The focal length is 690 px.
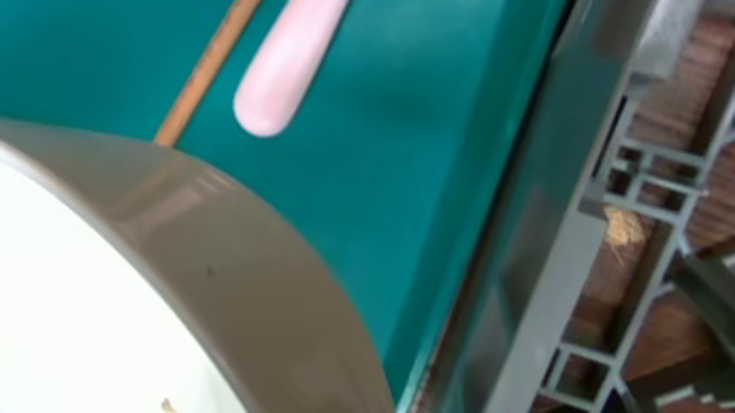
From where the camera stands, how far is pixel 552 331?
153 millimetres

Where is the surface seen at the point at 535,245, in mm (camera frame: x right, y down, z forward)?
(39, 9, 166)

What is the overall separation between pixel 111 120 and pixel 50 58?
0.034 m

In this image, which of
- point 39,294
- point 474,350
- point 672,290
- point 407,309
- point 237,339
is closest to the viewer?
point 237,339

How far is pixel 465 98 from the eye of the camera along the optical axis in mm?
243

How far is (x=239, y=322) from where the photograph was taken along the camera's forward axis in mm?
71

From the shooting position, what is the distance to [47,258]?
12.4 centimetres

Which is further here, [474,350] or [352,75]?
[352,75]

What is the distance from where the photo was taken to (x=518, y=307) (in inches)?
6.34

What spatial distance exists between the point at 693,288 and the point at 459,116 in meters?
0.093

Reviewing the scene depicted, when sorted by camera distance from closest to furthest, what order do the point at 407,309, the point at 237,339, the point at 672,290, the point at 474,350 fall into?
the point at 237,339, the point at 474,350, the point at 672,290, the point at 407,309

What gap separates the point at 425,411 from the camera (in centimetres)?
26.0

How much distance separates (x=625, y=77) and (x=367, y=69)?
119 mm

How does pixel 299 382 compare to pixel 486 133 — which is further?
pixel 486 133

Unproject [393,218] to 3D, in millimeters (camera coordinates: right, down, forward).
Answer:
(9, 5, 255)

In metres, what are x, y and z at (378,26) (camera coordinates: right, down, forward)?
(0.003, -0.061, 0.242)

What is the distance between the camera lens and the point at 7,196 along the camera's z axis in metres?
0.115

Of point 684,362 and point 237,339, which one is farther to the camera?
point 684,362

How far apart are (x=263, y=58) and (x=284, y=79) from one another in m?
0.011

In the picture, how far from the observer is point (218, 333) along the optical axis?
0.066 metres

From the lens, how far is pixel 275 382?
0.071m

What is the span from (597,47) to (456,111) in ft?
0.246
